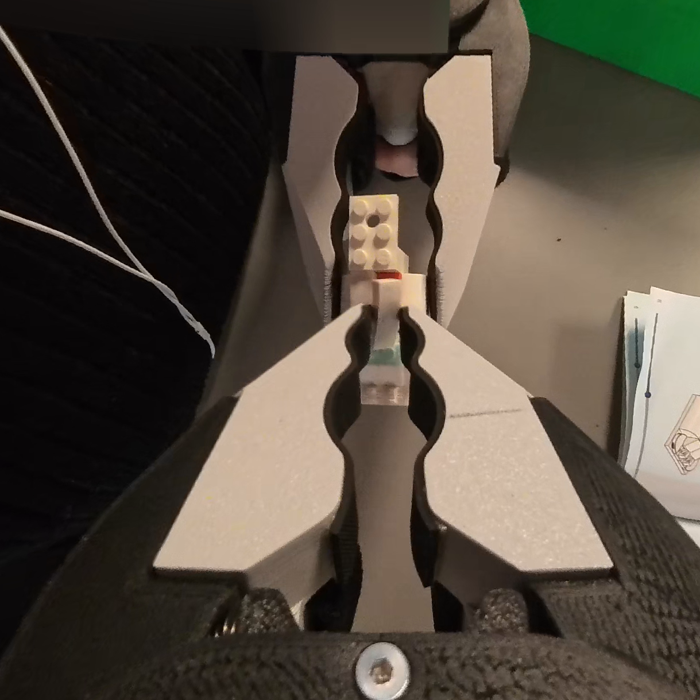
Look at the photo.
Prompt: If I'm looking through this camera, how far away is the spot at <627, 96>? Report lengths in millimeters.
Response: 280 millimeters.

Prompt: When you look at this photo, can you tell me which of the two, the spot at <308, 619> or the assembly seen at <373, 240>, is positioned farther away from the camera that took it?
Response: The spot at <308, 619>.

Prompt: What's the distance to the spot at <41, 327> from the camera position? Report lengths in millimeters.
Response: 180 millimeters.

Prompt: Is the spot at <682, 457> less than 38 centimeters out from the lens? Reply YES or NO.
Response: YES.

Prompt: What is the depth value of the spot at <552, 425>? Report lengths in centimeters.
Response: 8.6 centimeters.

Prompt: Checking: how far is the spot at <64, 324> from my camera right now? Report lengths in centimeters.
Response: 18.6 centimeters.

